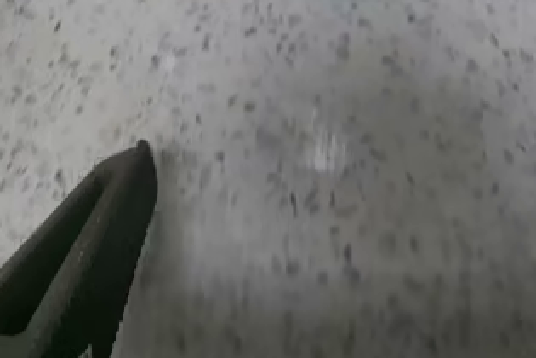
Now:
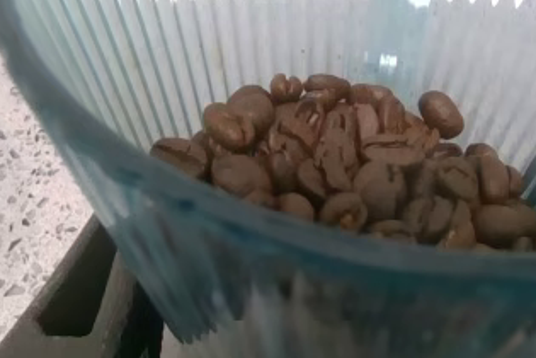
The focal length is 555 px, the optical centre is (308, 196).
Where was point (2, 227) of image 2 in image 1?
out of view
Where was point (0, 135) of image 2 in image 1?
out of view
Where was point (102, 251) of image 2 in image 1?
out of view
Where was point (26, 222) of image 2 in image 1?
out of view
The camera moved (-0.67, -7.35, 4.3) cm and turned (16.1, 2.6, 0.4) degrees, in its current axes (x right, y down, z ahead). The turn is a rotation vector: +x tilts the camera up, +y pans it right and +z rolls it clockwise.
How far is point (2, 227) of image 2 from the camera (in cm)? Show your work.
Match in image 1: out of view, so can't triangulate
Depth by eye ≈ 15.5 cm
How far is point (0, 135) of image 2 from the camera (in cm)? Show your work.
Match in image 1: out of view, so can't triangulate
Depth by eye ≈ 17.6 cm
